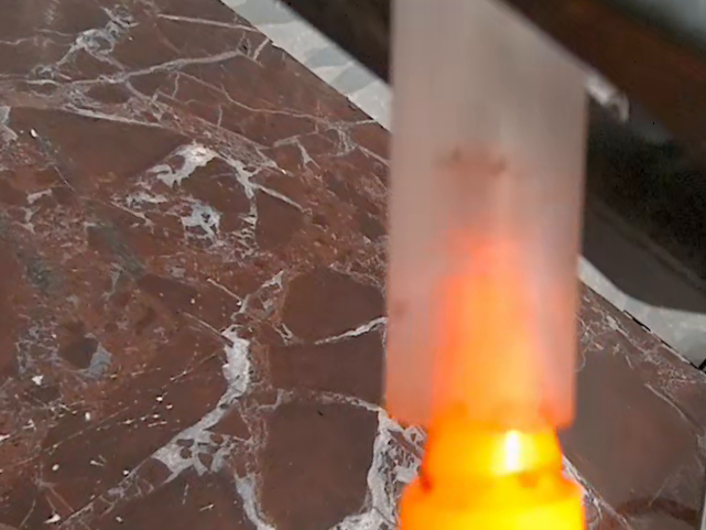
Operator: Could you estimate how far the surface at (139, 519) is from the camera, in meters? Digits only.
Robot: 0.305
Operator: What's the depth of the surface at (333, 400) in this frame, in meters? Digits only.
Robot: 0.385
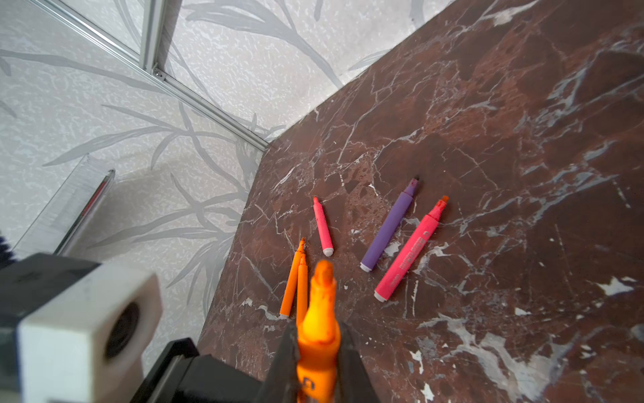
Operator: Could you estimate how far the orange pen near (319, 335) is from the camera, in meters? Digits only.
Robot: 0.073
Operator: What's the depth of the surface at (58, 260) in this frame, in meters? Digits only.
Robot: 0.081
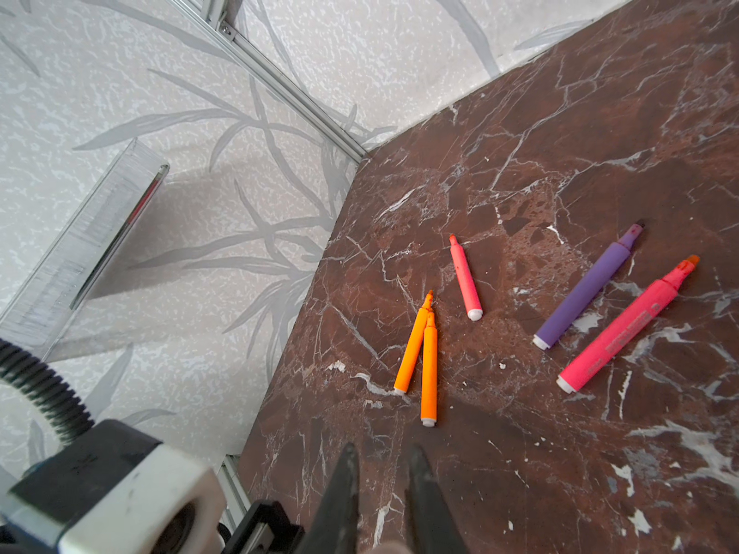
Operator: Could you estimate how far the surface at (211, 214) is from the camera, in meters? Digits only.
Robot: 0.646
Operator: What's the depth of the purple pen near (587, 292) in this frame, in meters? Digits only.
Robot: 0.247
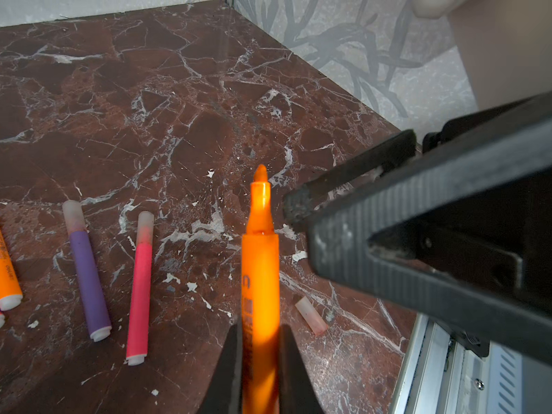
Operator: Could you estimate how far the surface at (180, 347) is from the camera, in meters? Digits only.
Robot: 0.206
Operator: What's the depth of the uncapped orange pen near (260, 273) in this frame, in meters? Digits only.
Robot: 0.086
